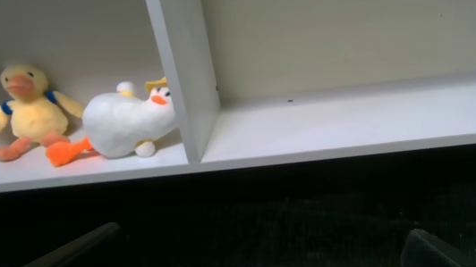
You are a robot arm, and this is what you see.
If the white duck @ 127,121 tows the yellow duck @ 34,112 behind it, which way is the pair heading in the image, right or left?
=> Right.
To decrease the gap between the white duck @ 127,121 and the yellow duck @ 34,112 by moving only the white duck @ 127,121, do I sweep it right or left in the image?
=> Left.
